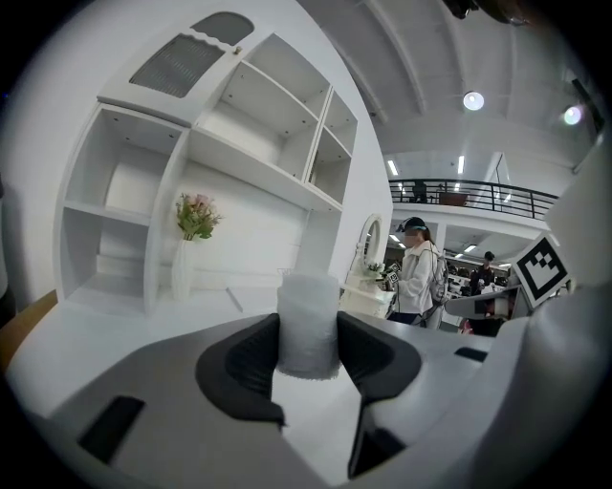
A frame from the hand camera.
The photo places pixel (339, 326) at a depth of 3.5 inches.
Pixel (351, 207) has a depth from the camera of 49.9 inches.
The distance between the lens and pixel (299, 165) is 21.4 inches.
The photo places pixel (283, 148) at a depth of 26.2 inches.
